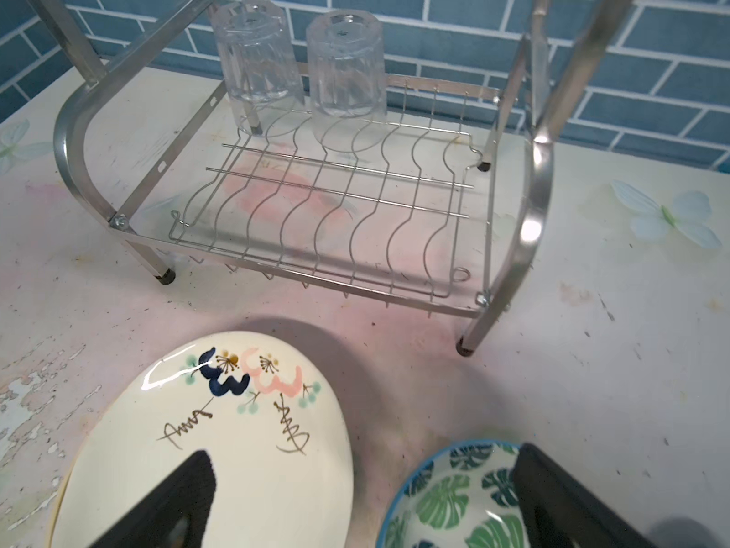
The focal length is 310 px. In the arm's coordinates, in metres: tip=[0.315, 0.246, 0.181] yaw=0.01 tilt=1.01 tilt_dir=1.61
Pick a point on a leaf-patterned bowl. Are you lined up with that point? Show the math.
Leaf-patterned bowl: pixel (444, 503)
Where the gripper would land if lowered vertically: (365, 476)
Error right in the picture ~ 0.047 m
Error up in the picture ~ -0.013 m
Picture right, in the arm's axes = (cos(yaw), sin(yaw)) = (cos(0.01), sin(0.01)) = (1.000, 0.010)
Picture up, in the arm's axes = (-sin(yaw), cos(yaw)) = (-0.010, 1.000)
Move = error right * picture right + error up * picture up = 0.047 * (1.000, 0.010) + (-0.013) * (-0.010, 1.000) = (0.047, -0.013) m
New position = tip + move = (0.315, 0.246) + (0.047, -0.013) = (0.362, 0.233) m
Distance to move = sqrt(0.047**2 + (-0.013)**2) = 0.049 m
Lined up (within 0.02 m)? 0.049 >= 0.02, so no
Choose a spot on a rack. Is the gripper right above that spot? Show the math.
Rack: pixel (538, 190)
Where the gripper would land if lowered vertically: (365, 476)
Error right in the picture ~ 0.100 m
Error up in the picture ~ 0.125 m
Picture right, in the arm's axes = (cos(yaw), sin(yaw)) = (cos(0.01), sin(0.01)) = (1.000, 0.010)
Picture up, in the arm's axes = (-sin(yaw), cos(yaw)) = (-0.010, 1.000)
Move = error right * picture right + error up * picture up = 0.100 * (1.000, 0.010) + 0.125 * (-0.010, 1.000) = (0.099, 0.126) m
New position = tip + move = (0.315, 0.246) + (0.099, 0.126) = (0.414, 0.372) m
Distance to move = sqrt(0.099**2 + 0.126**2) = 0.160 m
Lined up (within 0.02 m)? 0.160 >= 0.02, so no
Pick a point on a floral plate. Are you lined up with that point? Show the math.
Floral plate: pixel (246, 427)
Where the gripper would land if lowered vertically: (365, 476)
Error right in the picture ~ -0.089 m
Error up in the picture ~ 0.030 m
Picture right, in the arm's axes = (cos(yaw), sin(yaw)) = (cos(0.01), sin(0.01)) = (1.000, 0.010)
Picture up, in the arm's axes = (-sin(yaw), cos(yaw)) = (-0.010, 1.000)
Move = error right * picture right + error up * picture up = -0.089 * (1.000, 0.010) + 0.030 * (-0.010, 1.000) = (-0.089, 0.029) m
New position = tip + move = (0.315, 0.246) + (-0.089, 0.029) = (0.226, 0.275) m
Distance to move = sqrt((-0.089)**2 + 0.029**2) = 0.094 m
Lined up (within 0.02 m)? 0.094 >= 0.02, so no
